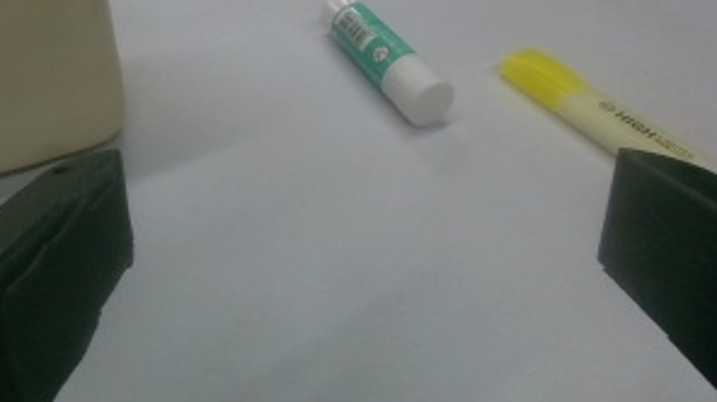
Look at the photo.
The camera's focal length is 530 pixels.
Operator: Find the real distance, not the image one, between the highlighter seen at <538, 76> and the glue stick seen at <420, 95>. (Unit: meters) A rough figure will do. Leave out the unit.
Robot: 0.07
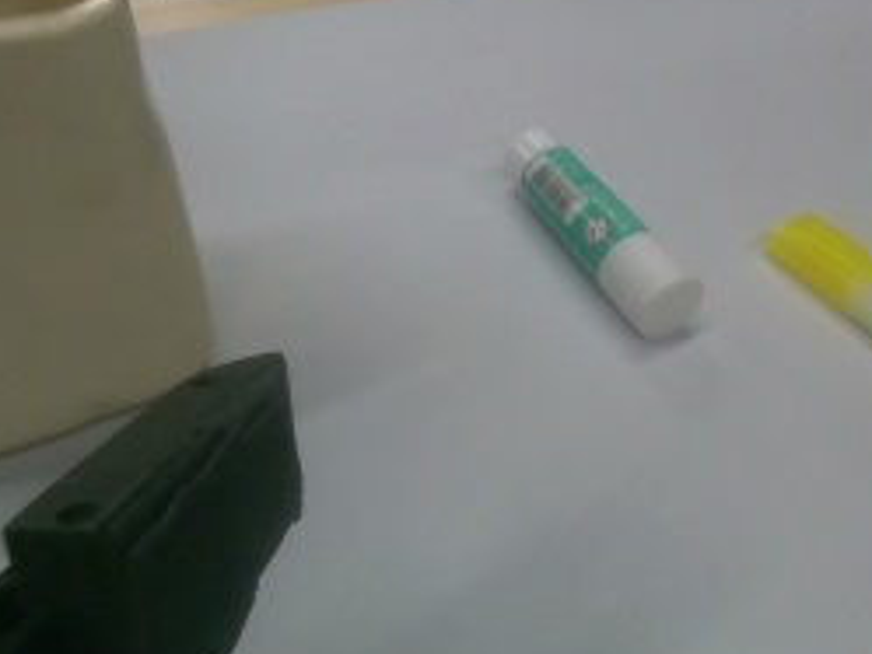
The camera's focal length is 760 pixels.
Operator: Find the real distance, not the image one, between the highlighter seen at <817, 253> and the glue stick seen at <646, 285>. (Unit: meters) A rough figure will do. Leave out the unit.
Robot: 0.08
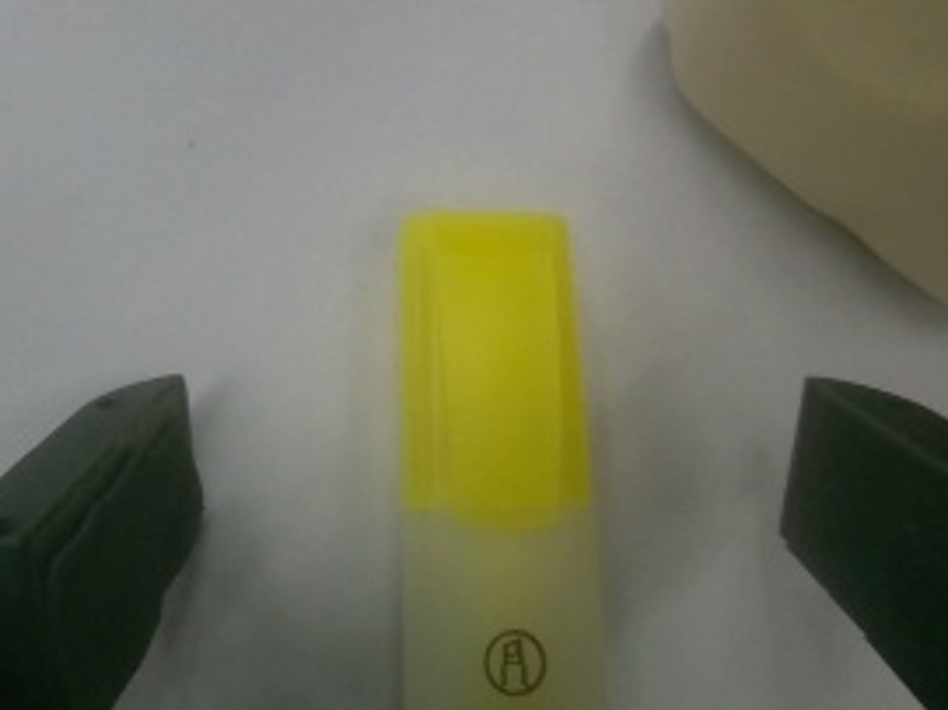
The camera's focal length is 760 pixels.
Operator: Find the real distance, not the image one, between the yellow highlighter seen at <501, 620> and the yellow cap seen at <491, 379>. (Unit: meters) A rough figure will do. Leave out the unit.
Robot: 0.03
